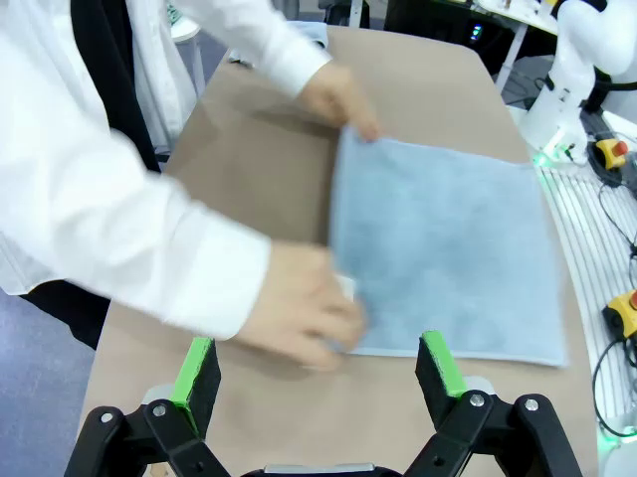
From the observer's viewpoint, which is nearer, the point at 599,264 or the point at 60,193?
the point at 60,193

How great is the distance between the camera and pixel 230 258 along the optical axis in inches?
10.14

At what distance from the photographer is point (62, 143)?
214 millimetres

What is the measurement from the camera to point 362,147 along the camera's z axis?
20.77 inches

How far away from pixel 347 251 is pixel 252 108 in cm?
31.7

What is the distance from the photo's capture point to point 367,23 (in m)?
1.644

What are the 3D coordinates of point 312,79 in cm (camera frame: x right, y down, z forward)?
(-0.8, -22.6, 46.2)

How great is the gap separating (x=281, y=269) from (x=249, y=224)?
0.186 metres

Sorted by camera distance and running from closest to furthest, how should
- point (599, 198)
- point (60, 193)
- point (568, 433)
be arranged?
point (60, 193), point (568, 433), point (599, 198)

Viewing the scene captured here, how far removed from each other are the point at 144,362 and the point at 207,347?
273 millimetres

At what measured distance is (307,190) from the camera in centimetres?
47.9

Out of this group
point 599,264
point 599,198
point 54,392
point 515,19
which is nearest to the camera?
point 599,264

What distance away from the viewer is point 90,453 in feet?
0.221

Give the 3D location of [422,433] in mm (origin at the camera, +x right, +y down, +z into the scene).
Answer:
(105, 189, 316)

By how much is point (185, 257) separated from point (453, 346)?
29.2 cm

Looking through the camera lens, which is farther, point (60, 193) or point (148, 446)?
point (60, 193)

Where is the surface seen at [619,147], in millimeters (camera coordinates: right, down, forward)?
(831, -267, 715)

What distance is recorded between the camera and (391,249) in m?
0.433

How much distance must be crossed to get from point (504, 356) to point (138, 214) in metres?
0.391

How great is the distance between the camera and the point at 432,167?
0.513m

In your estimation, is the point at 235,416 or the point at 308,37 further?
the point at 308,37

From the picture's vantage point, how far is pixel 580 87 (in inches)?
23.69

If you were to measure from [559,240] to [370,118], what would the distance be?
33.7cm
